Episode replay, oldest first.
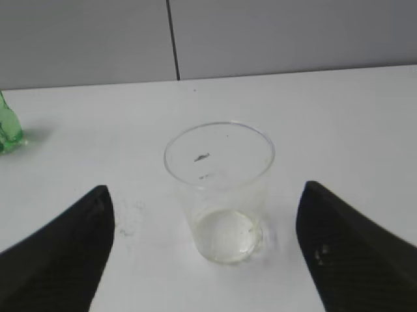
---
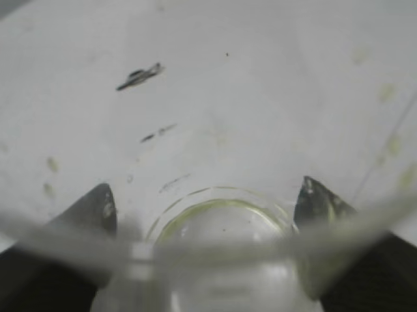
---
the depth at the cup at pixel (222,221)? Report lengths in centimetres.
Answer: 12.7 centimeters.
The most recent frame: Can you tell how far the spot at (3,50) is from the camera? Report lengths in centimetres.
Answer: 22.0 centimeters.
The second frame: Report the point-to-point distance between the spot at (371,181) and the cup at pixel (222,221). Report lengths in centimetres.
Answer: 6.4 centimeters.
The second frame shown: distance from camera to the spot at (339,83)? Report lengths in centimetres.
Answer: 17.7 centimeters.
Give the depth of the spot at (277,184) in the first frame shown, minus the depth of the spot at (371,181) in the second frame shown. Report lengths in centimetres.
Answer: 17.7 centimeters.
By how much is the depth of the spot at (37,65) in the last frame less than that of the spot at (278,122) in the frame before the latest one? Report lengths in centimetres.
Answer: 19.0 centimeters.
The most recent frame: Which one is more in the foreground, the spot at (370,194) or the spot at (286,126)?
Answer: The spot at (370,194).
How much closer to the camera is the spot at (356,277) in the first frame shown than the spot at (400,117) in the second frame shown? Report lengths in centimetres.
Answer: 7.4 centimeters.
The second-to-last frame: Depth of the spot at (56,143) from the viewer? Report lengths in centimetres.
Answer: 39.4 centimeters.
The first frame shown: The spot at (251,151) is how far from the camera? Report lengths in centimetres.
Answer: 24.0 centimeters.
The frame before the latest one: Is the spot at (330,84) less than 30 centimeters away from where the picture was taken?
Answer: No.
